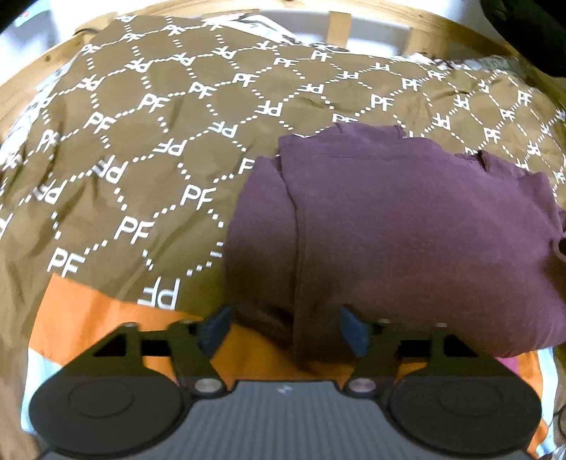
Find the distance between the maroon garment @ [407, 226] and the camera.
22.0 cm, roughly.
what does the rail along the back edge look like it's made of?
light-colored wood
which is nearer, the spot @ [88, 311] or the brown bedspread @ [142, 149]
The spot @ [88, 311] sits closer.
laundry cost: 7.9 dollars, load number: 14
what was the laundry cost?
7.9 dollars
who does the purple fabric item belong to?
i can't tell who owns it just from the photo.
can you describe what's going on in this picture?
a dull purple piece of fabric, maybe a garment, is spread out on a brown patterned cover with white letters and dots. there's an orange band on the cover closer to the camera, and a blurry black gripper sits along the bottom edge.
